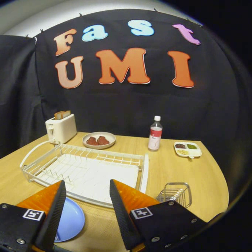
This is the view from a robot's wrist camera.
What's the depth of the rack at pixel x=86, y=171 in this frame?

39 centimetres

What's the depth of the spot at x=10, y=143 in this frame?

65 centimetres

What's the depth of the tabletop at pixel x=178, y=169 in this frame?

44 centimetres

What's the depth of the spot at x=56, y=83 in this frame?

82 centimetres

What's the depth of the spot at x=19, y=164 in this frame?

36 centimetres

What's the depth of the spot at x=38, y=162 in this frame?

34 centimetres

